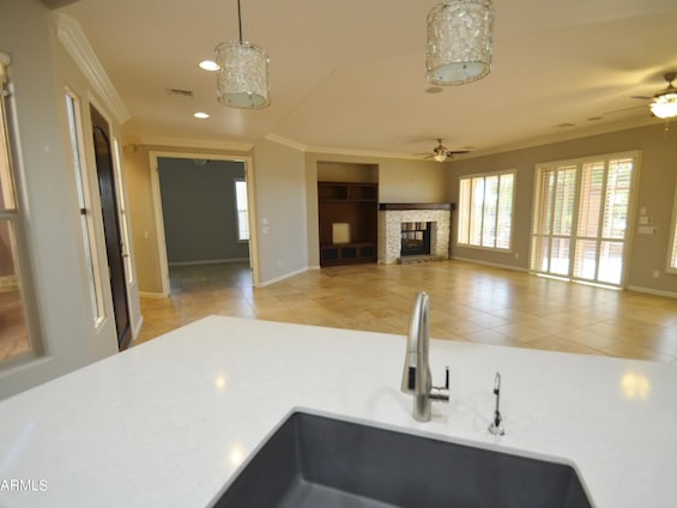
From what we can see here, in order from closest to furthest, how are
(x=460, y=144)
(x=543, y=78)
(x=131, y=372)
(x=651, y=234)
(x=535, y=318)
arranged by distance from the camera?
(x=131, y=372) < (x=543, y=78) < (x=535, y=318) < (x=651, y=234) < (x=460, y=144)

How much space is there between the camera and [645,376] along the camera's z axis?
3.21 ft

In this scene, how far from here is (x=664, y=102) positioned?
3.05 meters

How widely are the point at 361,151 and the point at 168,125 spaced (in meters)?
4.38

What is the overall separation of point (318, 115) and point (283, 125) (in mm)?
785

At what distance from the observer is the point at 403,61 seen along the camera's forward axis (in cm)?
294

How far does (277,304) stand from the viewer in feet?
15.5

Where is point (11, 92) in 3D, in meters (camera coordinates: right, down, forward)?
(-1.64, -0.81, 1.65)

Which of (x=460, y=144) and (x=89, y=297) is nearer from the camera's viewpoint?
(x=89, y=297)

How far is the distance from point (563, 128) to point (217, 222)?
781 cm

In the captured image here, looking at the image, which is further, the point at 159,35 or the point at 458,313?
the point at 458,313

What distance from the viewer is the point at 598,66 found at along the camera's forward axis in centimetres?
304

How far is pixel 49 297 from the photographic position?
1838 mm

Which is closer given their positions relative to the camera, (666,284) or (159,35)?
(159,35)

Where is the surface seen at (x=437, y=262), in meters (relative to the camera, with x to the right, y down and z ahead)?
(2.53, 0.23, 8.01)

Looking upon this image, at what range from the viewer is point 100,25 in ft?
6.88

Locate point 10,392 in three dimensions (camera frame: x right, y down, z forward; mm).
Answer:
(-1685, 712, 1685)

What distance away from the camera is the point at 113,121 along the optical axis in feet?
11.7

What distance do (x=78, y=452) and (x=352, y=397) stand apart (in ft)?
2.17

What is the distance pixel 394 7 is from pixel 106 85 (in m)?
2.68

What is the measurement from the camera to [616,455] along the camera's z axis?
0.68 meters

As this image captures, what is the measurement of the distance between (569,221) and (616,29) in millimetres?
4173

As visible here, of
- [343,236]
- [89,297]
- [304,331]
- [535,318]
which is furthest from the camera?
[343,236]
